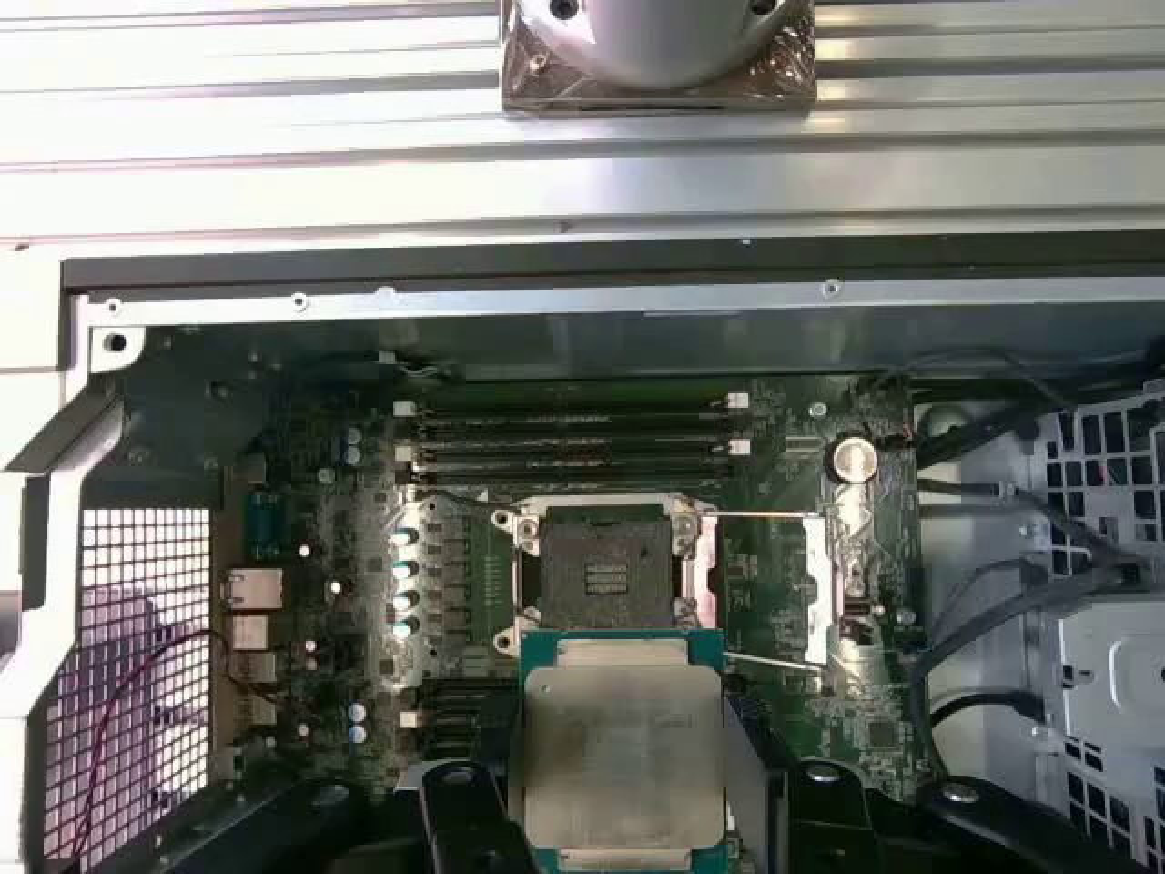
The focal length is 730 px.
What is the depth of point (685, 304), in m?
0.186
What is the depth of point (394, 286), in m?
0.188
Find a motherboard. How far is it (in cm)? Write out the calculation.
Pixel: (439, 519)
Endpoints: (237, 587), (921, 587)
Size in the image = 921 - 237 = 684 px
True size ≈ 29.9 cm
Depth = focal length × true size / size in the image = 730 × 29.9 / 684 = 31.9 cm
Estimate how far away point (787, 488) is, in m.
0.329
